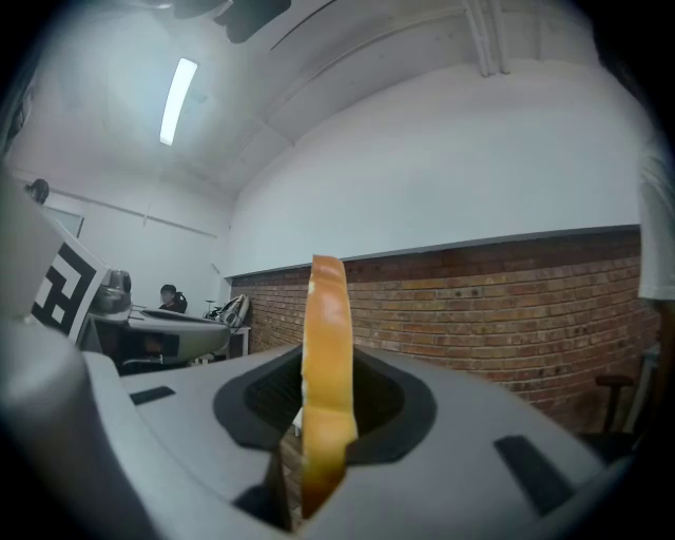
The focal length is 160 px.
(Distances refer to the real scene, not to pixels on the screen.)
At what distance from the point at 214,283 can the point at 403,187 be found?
9.110 ft

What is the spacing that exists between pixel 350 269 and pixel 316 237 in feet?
1.083

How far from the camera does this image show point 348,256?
944 millimetres

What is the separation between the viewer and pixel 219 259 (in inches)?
91.13

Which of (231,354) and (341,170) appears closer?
(341,170)

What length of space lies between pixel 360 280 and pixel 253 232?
1.483 m

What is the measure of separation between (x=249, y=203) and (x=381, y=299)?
2278 mm

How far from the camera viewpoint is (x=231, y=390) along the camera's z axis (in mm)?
49

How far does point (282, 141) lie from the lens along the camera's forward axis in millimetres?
1657

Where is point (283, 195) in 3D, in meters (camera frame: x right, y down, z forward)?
(-0.534, -0.768, 1.543)

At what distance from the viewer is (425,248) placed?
721mm

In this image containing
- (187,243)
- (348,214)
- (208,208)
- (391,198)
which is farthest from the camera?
(208,208)

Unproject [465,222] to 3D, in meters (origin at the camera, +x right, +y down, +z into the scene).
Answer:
(0.598, -0.215, 0.593)

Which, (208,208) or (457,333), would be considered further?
(208,208)

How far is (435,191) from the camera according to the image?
689 millimetres

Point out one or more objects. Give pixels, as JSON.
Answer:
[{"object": "slice", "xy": [327, 380]}]

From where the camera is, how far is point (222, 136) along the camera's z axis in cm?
141.2

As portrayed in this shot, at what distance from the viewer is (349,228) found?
973 millimetres
